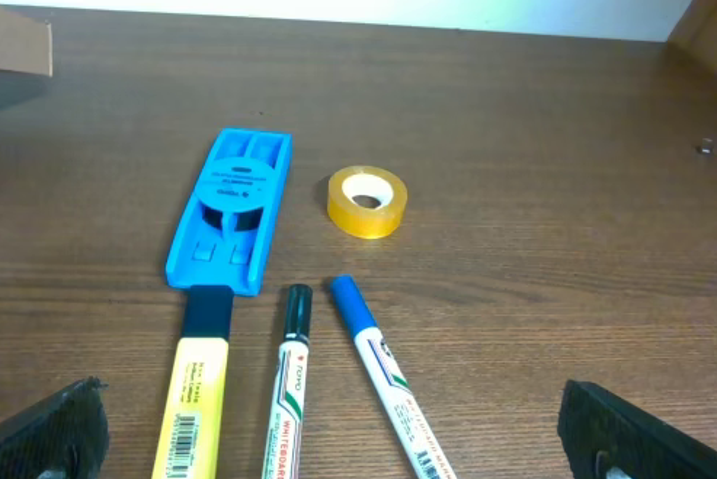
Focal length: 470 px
Question: What's the distance between the gripper's fingertips and the blue case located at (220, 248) (cm)? Roughly is fine. Answer in a sentence.
Answer: The separation between the fingertips and the blue case measures 21cm.

Question: How far sideways must you move the gripper to be aligned with the yellow tape roll (cm)? Roughly is fine. Answer in a sentence.
Answer: The left/right gap between the gripper fingers and the yellow tape roll measures 2cm right.

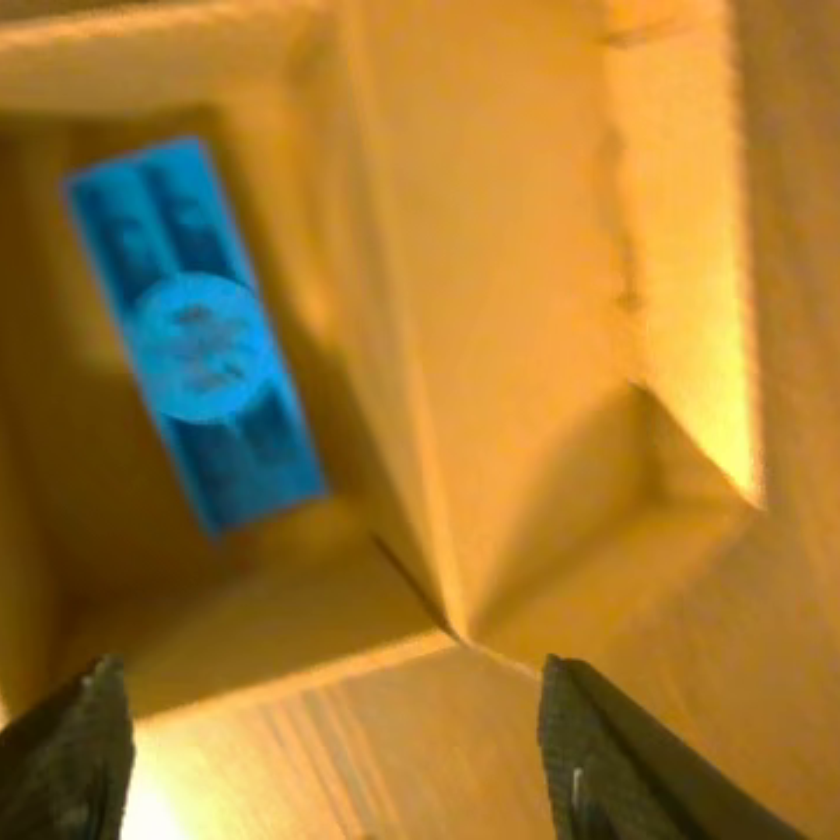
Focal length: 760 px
Question: What's the distance between the gripper's fingertips and the blue case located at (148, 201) (cm)? Roughly is fine. Answer in a sentence.
Answer: The separation between the fingertips and the blue case measures 22cm.

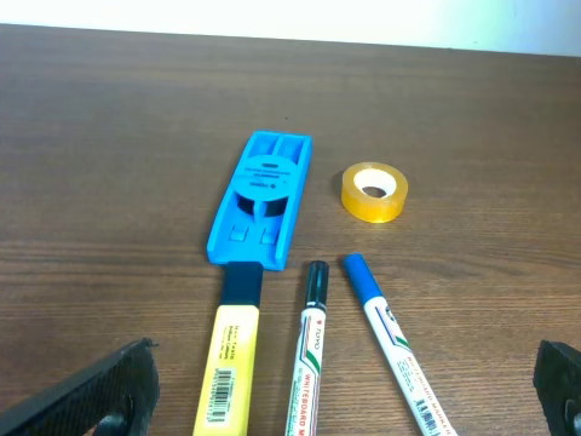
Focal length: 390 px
Question: What's the distance between the gripper's fingertips and the blue case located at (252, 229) (cm)? Roughly is fine. Answer in a sentence.
Answer: The separation between the fingertips and the blue case measures 21cm.

